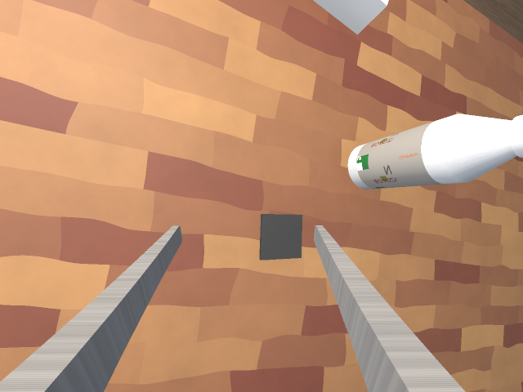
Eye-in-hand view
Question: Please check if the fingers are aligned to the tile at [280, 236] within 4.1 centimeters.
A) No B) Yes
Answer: A

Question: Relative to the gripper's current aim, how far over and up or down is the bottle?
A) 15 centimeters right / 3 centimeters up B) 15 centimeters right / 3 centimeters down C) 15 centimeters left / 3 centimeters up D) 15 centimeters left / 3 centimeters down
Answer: A

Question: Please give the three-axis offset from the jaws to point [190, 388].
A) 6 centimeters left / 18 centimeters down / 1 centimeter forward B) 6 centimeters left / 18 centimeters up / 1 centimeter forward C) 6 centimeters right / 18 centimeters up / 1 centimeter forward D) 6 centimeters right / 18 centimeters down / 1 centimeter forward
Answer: A

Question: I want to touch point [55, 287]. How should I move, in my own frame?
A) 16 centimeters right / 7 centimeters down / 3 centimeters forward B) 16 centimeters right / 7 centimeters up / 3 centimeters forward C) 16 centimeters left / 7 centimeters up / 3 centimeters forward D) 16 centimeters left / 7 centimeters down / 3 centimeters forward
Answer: D

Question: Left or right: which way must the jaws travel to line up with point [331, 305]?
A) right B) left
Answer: A

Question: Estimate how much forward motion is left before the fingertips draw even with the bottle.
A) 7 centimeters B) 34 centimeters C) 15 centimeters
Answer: A

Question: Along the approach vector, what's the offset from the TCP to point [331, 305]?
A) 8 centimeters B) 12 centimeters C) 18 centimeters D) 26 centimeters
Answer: A

